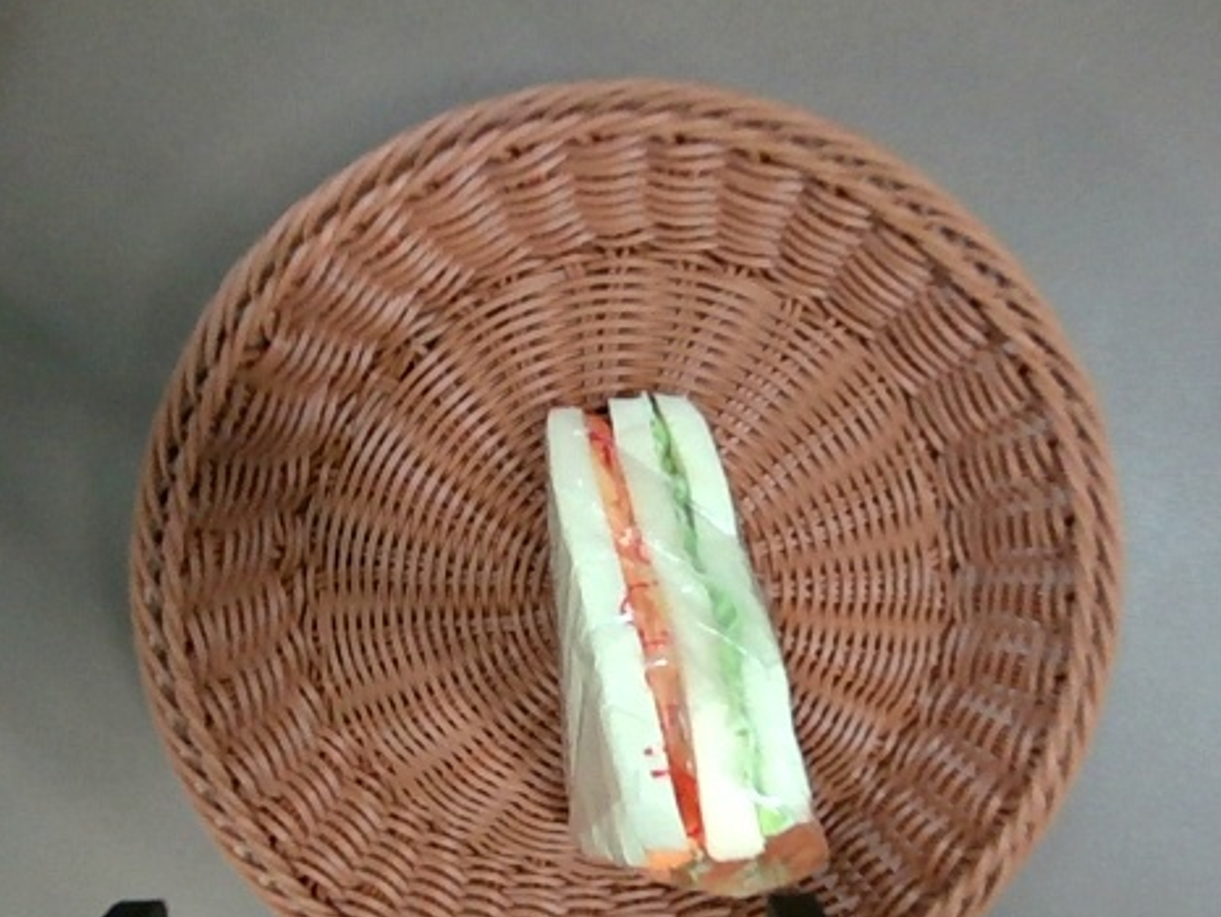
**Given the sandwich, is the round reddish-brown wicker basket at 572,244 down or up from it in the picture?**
Up

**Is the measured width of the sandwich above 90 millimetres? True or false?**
False

